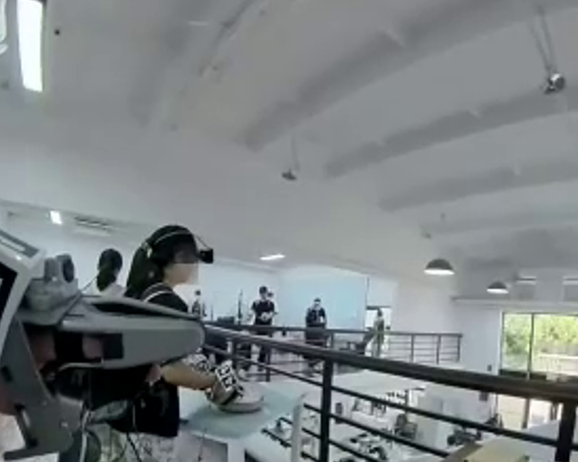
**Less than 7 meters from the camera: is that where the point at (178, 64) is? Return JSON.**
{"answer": true}

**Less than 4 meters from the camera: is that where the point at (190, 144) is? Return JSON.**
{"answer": false}

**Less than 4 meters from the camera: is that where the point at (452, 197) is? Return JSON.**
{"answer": false}

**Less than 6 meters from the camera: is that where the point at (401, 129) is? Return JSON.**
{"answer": true}

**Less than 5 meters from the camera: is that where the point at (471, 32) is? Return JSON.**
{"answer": true}

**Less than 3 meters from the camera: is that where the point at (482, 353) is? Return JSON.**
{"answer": false}

